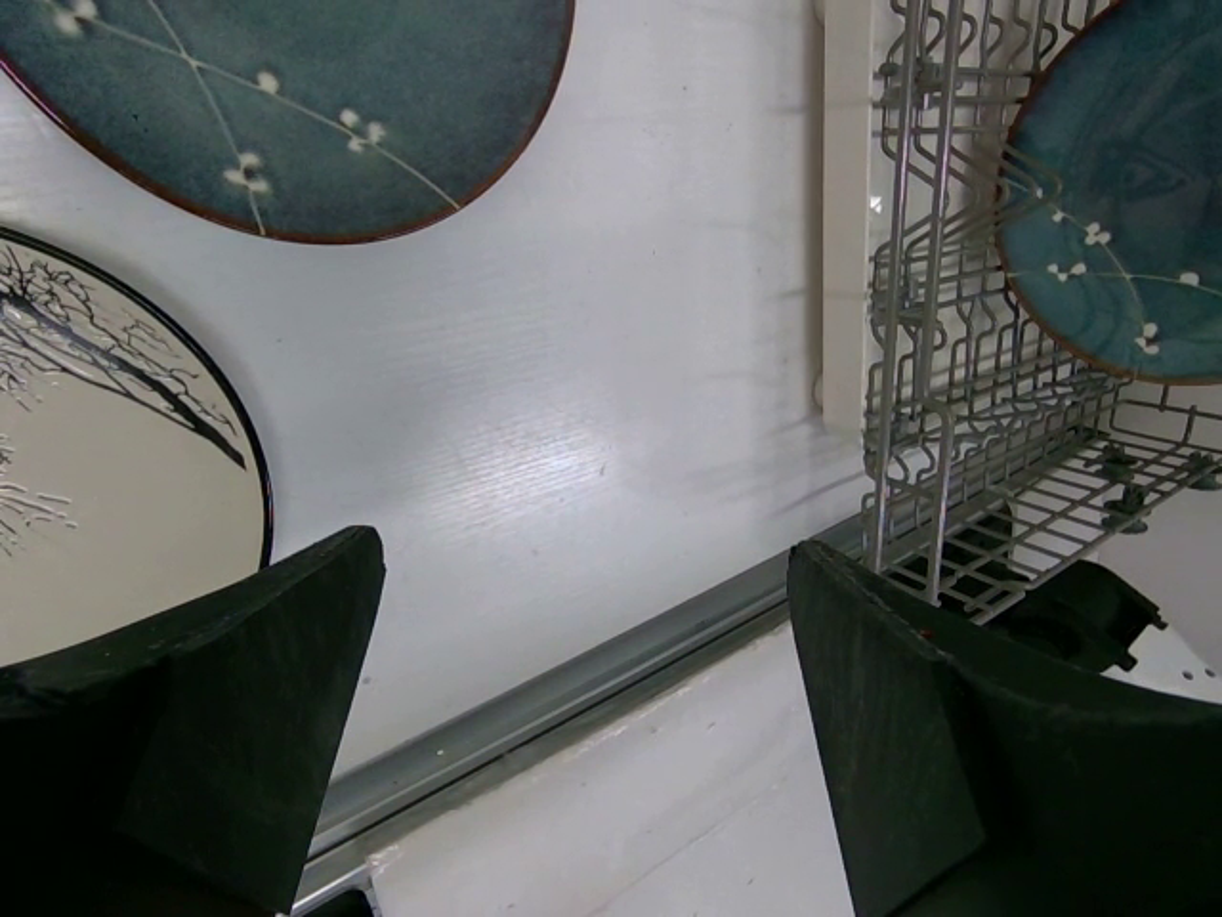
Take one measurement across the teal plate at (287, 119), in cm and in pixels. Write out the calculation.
True size ≈ 16.9 cm
Edge pixels: (56, 121), (541, 121)
Apparent size = 541 − 56 = 485 px
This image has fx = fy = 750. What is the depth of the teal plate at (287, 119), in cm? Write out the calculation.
Distance from the camera = focal length × true size / apparent size = 750 × 16.9 / 485 = 26.1 cm
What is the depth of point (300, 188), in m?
0.277
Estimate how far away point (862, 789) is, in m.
0.106
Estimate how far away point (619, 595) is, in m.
0.446
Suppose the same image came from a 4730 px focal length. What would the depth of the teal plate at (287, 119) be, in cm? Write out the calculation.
Distance from the camera = focal length × true size / apparent size = 4730 × 16.9 / 485 = 164.8 cm
